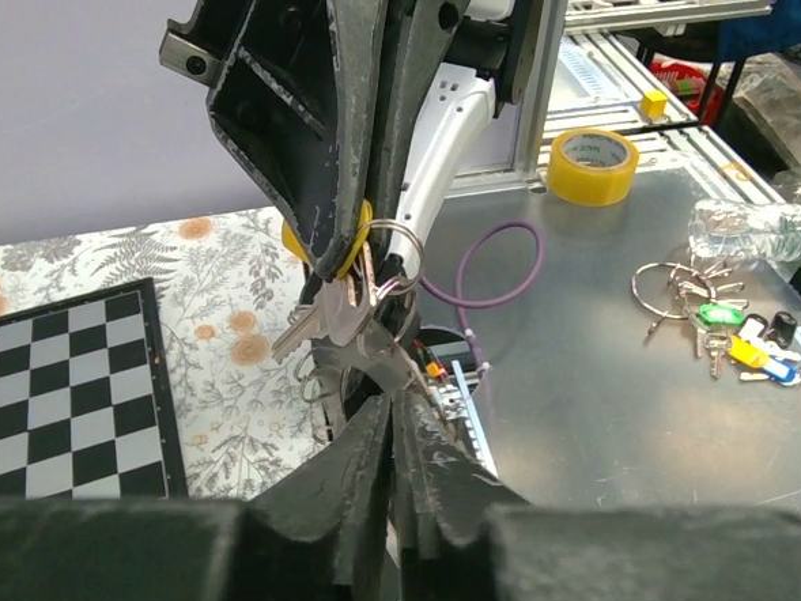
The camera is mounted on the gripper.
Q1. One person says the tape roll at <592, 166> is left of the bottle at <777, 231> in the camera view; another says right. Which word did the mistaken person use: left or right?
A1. Right

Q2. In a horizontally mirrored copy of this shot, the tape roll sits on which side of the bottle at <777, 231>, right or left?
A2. Right

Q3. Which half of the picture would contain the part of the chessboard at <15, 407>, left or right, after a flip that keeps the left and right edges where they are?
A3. Left

